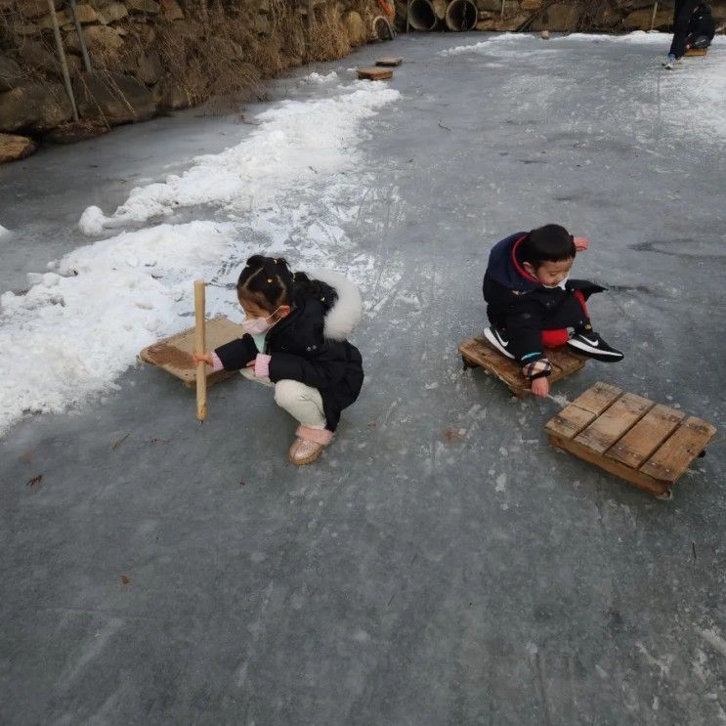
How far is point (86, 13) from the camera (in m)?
6.887
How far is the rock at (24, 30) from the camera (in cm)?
636.7
